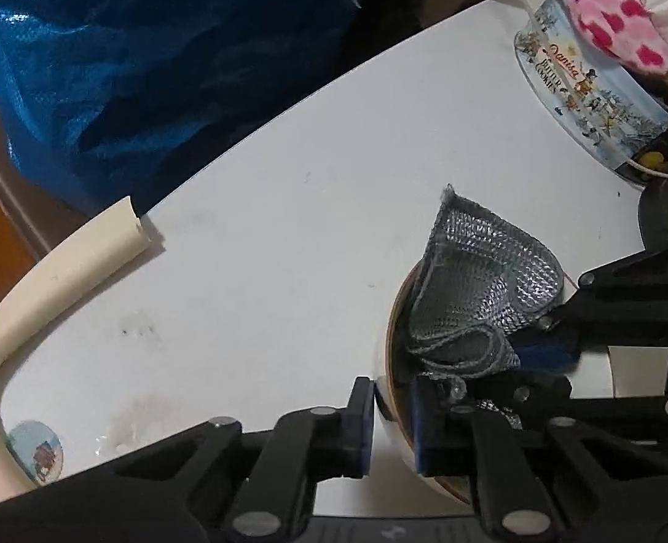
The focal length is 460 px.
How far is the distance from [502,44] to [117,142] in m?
0.367

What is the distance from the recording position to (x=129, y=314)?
0.185 m

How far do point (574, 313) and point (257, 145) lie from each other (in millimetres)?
180

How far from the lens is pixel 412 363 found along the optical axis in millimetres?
153

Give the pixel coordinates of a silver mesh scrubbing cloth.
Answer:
(482, 279)

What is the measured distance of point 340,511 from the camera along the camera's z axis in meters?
0.177

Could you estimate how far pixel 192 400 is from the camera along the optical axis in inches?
7.04

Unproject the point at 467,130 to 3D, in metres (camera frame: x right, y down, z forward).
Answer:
(0.094, -0.102, 0.309)

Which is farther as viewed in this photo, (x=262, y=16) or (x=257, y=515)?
(x=262, y=16)

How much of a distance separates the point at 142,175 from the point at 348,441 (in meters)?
0.345

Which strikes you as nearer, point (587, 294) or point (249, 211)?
point (587, 294)

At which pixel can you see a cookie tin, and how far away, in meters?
(592, 96), 0.324 meters

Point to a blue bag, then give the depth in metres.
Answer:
[148, 58], 0.296 metres

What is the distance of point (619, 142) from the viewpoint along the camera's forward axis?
0.334 metres

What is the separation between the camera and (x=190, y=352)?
0.187 metres

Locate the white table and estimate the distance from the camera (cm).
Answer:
(284, 212), 23.1 cm

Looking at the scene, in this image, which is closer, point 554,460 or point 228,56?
point 554,460

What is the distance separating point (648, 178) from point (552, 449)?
401 mm

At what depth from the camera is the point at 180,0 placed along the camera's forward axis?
269mm

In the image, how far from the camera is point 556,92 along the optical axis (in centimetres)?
35.0

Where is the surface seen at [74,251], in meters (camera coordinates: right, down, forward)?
(-0.116, -0.009, 0.181)
